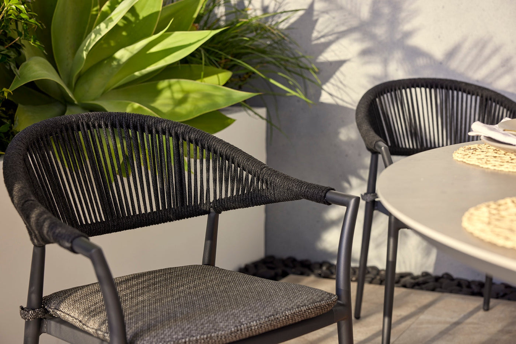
Prompt: How long is the chair back curve seen at (132, 176) physically (feet)? A rough figure will do. Say it as you would aloud.
Response: Two feet

Prompt: Let me know the depth of the green agave leaf seen at (178, 97). [feet] A rough figure will do. Say it as you would aloud.
Response: Six feet

Prompt: From this vantage point, how far off is the grey seat cushion (feet)? A rough figure will do. Say it as you would aloud.
Response: Four feet

Prompt: Report the point-to-point distance between the grey seat cushion seen at (191, 306) and the metal tube armrest support seen at (345, 242). [feet] A rough figure will do. Say it as you would aloud.
Response: One foot

Prompt: I'm wondering whether the green agave leaf seen at (178, 97) is less wide than 0.1 feet.
Response: No

